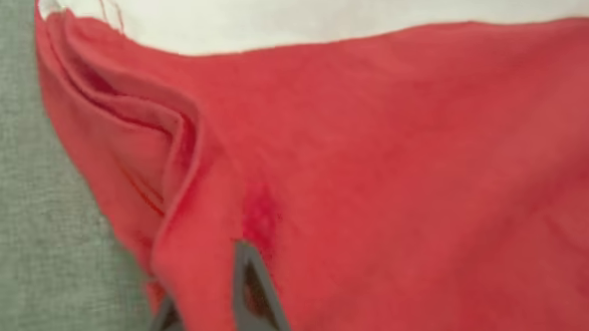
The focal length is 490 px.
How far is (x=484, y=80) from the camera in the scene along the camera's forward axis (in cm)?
19.1

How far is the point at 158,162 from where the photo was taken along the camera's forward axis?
0.12 meters

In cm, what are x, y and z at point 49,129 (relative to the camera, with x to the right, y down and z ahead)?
(-6.7, -1.1, 12.9)

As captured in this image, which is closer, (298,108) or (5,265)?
(5,265)

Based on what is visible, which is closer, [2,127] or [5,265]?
[5,265]

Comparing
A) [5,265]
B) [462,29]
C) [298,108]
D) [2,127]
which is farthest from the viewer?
[462,29]

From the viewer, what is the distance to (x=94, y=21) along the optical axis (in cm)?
14.9

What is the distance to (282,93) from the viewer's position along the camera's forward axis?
16.1 centimetres

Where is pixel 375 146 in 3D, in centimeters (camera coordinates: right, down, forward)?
(2.5, -0.5, 16.0)

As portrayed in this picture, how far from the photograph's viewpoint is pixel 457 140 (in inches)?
6.69

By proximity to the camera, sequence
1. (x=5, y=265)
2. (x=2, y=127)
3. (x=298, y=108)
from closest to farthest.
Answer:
(x=5, y=265) → (x=2, y=127) → (x=298, y=108)

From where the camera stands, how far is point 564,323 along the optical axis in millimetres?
144

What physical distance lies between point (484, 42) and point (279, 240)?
0.12 metres

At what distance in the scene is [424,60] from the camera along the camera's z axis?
0.612ft

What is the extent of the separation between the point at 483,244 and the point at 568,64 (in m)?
0.10

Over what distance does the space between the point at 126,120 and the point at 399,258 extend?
82mm

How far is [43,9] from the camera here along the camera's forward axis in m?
0.15

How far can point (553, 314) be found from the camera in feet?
0.47

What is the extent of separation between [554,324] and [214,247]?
10.4 cm

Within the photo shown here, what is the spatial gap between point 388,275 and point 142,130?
7.5 cm

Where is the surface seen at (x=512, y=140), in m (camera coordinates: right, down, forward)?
(0.070, -0.007, 0.174)

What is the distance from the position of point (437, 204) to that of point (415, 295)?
32mm

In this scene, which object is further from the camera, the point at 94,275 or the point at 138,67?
the point at 138,67
